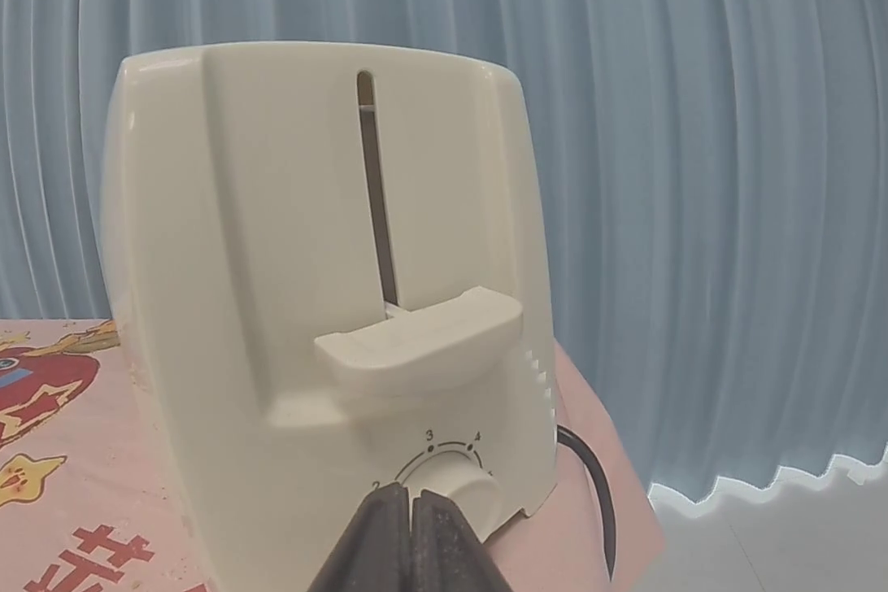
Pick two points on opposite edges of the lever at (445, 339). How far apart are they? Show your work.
True size ≈ 4.5 cm
Endpoints: (331, 383), (522, 311)
Apparent size = √((522 - 331)² + (383 - 311)²) = 204 px
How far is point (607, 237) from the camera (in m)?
0.852
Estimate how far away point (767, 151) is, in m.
0.714
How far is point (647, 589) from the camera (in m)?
0.742
